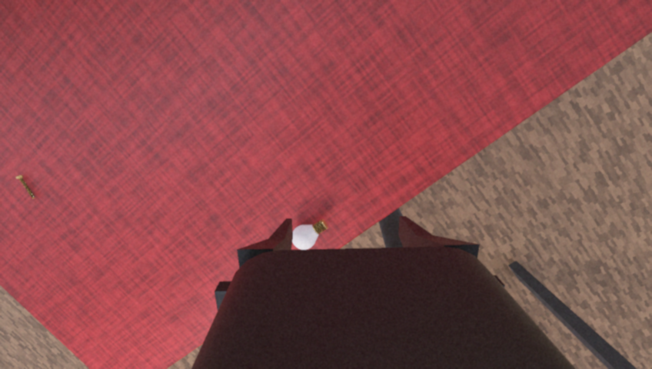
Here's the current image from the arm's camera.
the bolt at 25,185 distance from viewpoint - 391 mm
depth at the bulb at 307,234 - 355 mm
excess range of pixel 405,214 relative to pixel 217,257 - 946 mm
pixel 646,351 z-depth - 1421 mm
